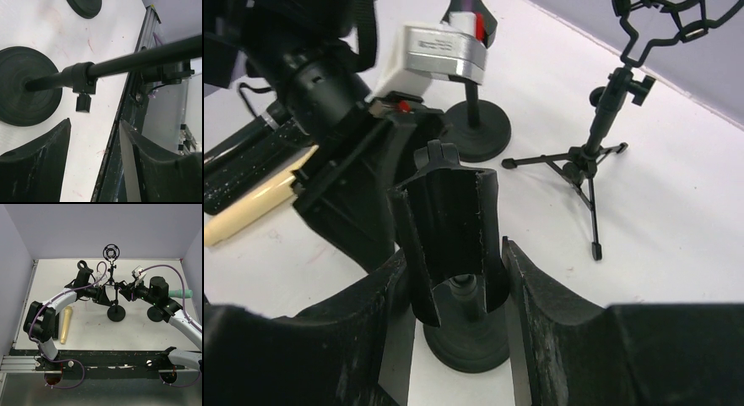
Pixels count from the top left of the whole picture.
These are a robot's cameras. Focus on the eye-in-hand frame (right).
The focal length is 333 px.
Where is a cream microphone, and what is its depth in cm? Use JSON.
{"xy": [251, 213], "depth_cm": 43.9}
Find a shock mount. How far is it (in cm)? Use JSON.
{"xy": [600, 149], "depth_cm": 38.6}
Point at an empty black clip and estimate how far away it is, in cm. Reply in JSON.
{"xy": [453, 215], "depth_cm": 11.4}
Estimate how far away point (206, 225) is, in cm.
42.8
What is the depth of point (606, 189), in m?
0.456
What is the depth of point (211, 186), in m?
0.449
